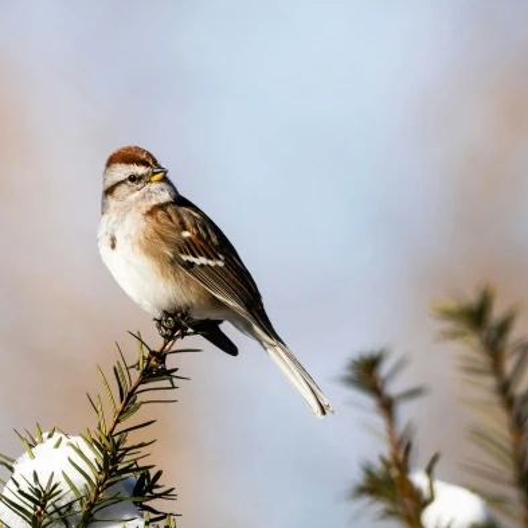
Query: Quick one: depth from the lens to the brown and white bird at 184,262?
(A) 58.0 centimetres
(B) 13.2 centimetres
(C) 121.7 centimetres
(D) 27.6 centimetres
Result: (A)
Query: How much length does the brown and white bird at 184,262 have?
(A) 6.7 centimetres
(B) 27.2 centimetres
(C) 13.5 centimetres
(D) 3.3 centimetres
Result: (C)
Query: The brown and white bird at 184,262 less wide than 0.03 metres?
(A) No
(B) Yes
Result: (A)
